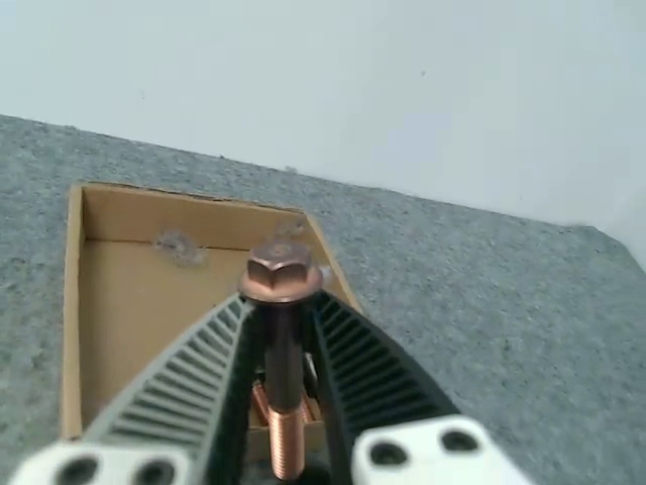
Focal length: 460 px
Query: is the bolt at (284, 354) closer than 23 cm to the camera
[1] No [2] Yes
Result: [2]
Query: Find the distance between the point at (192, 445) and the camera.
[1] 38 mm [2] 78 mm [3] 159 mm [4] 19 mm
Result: [2]
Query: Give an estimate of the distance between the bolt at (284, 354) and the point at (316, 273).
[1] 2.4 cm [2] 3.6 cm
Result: [1]
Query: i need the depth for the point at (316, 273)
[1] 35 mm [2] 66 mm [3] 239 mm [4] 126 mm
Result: [4]
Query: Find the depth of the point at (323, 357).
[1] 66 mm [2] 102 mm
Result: [2]
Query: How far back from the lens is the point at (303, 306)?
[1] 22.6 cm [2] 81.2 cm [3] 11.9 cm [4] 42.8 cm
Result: [3]
